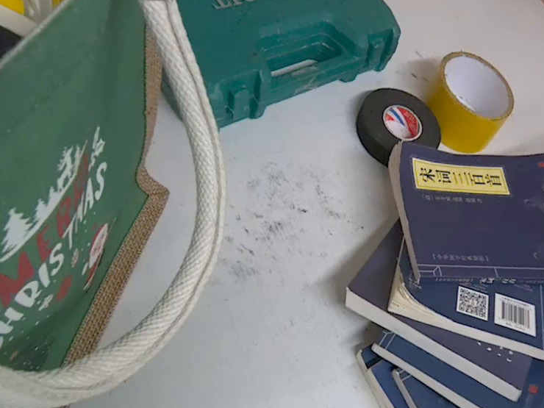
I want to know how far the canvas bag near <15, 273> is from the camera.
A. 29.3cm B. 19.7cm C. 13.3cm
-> B.
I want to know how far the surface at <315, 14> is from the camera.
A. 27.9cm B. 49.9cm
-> B.
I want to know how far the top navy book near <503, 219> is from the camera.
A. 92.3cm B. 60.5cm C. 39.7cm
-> C.
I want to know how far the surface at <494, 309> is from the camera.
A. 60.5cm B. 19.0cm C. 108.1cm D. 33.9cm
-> D.
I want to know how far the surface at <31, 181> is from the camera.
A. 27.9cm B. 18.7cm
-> B.
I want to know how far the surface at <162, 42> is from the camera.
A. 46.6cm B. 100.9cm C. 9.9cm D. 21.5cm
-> D.
